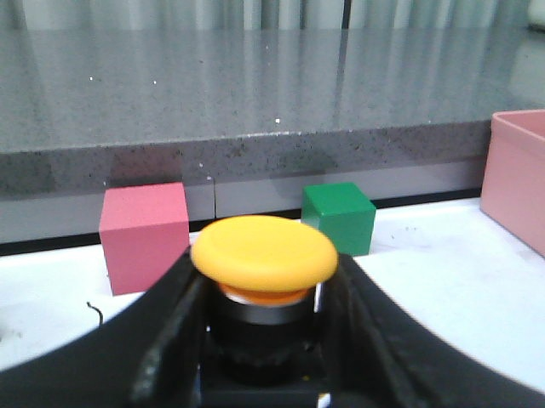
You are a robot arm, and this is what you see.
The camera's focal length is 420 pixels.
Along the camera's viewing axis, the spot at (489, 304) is 31.6 centimetres out.
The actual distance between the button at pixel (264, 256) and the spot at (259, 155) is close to 26.6 centimetres.
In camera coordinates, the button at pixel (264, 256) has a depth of 10.1 centimetres.
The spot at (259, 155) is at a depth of 36.3 centimetres.
